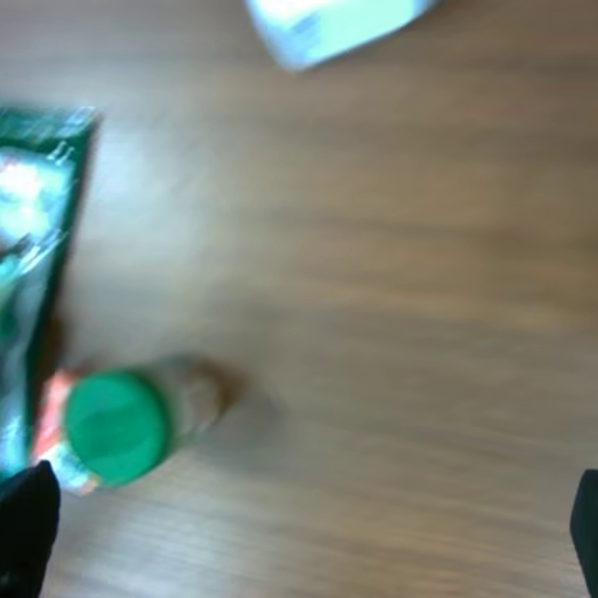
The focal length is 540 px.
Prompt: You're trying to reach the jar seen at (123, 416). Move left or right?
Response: Left

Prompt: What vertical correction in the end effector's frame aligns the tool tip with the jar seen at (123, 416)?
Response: Down: 11.2 cm

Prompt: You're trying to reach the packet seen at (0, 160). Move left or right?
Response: Left

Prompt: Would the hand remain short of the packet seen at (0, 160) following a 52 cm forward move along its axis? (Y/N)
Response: N

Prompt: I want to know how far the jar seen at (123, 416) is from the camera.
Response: About 29.8 cm

